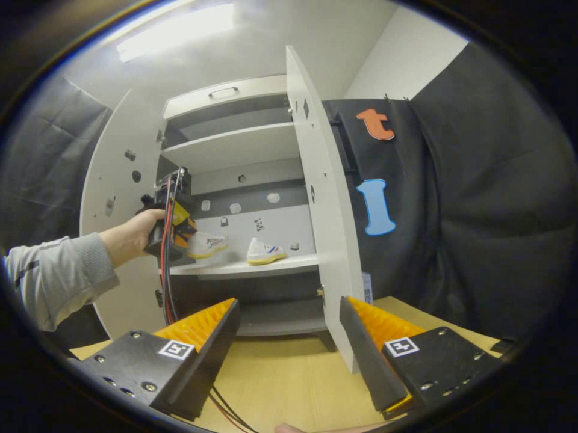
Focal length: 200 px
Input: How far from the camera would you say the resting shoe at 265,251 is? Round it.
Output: About 49 cm
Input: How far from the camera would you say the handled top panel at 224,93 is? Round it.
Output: About 58 cm
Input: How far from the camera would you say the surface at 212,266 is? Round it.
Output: About 53 cm
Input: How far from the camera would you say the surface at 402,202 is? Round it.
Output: About 92 cm
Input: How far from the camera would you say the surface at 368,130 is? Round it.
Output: About 100 cm
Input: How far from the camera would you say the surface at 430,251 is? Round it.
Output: About 88 cm
